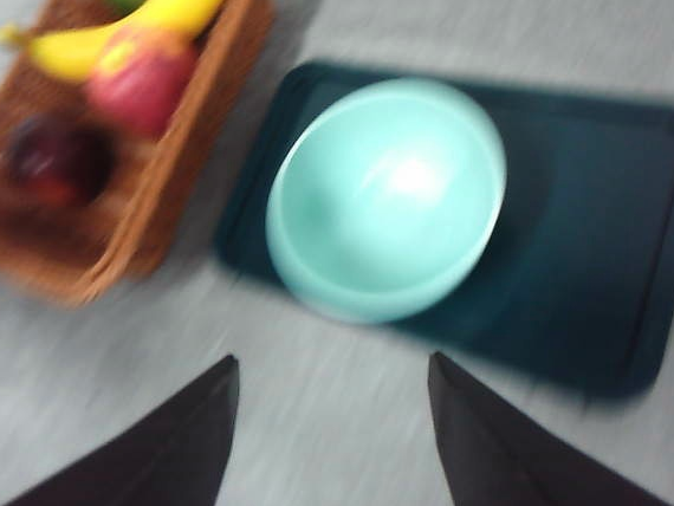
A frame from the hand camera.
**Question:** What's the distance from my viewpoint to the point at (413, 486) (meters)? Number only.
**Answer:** 0.278

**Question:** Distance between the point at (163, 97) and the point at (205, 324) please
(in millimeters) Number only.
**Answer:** 152

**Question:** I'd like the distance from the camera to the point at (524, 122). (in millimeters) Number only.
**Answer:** 317

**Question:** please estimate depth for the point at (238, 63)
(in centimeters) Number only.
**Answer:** 38.6

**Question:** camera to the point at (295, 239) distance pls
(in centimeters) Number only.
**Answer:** 28.7

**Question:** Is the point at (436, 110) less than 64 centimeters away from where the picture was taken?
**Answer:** yep

